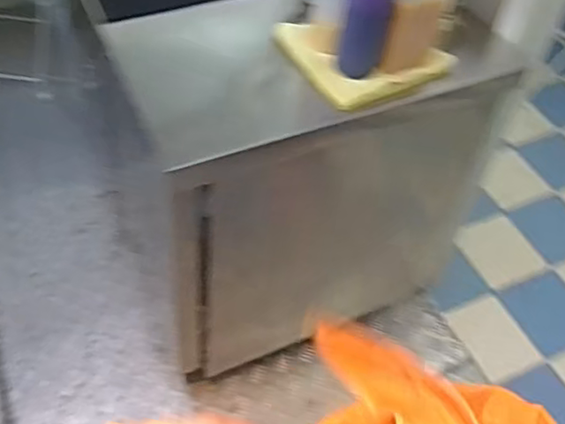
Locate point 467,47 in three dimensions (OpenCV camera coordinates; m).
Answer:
(0.308, -0.279, 1.044)

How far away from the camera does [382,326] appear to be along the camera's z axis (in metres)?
1.512

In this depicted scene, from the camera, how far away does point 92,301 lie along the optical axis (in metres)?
1.491

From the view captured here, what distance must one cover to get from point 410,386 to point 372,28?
22.59 inches

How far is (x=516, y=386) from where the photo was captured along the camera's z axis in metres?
1.496

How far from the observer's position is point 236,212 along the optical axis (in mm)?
949

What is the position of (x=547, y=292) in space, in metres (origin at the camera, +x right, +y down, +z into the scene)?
(0.664, 0.191, 1.676)

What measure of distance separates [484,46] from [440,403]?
0.767 metres

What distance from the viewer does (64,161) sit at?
1.794m

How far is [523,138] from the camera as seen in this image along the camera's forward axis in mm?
2063

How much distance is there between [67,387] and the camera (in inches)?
55.97

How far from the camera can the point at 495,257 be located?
1.728m

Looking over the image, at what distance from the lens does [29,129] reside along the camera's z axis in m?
1.814

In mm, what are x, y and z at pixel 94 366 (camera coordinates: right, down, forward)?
(-423, 333, 1442)

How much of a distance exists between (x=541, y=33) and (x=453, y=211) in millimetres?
609
